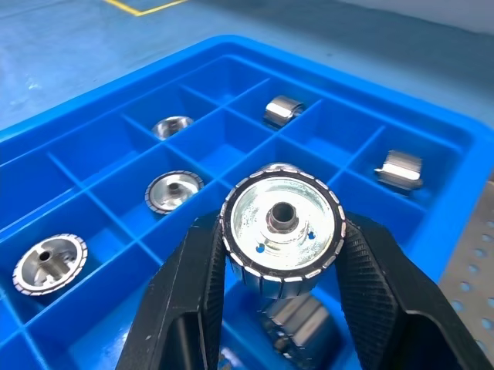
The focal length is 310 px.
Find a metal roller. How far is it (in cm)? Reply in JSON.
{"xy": [282, 223], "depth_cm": 8.3}
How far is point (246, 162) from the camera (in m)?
0.20
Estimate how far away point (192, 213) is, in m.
0.18
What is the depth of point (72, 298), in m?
0.14
